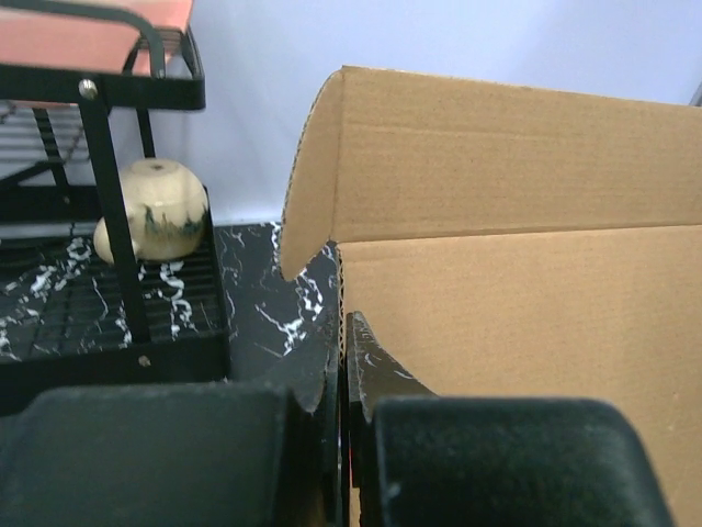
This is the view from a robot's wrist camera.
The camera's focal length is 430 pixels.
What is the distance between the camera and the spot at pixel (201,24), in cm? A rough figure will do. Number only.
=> 43
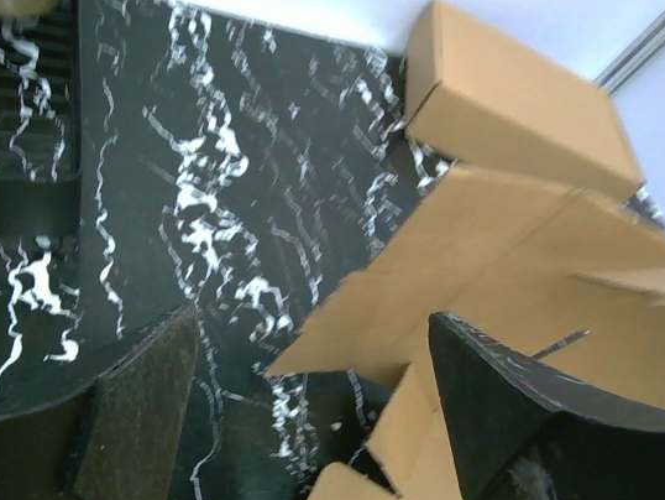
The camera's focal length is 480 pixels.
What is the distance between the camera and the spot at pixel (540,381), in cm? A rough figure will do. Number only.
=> 9
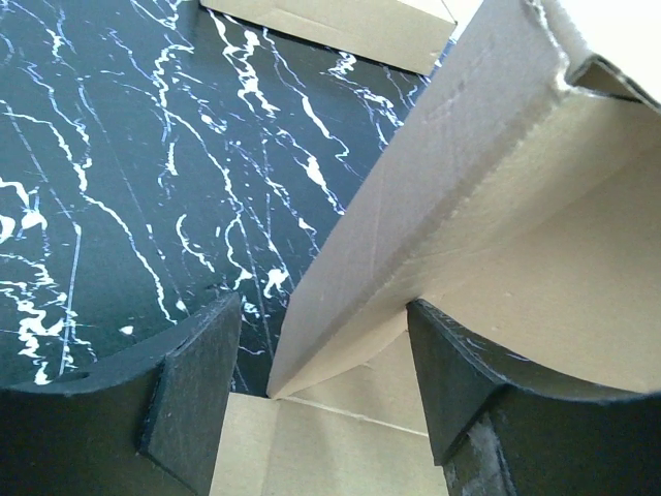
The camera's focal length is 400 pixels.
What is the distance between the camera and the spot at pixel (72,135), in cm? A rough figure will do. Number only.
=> 23
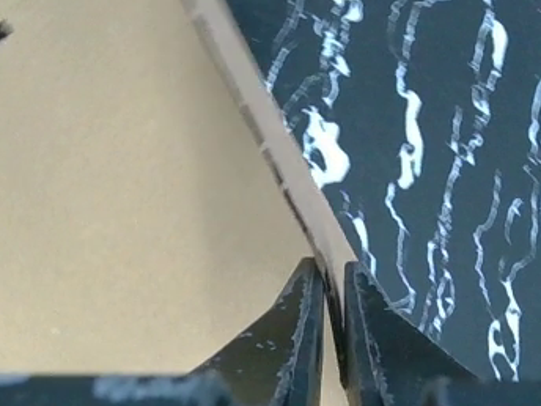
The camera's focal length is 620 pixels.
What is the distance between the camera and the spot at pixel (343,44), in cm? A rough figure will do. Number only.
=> 31
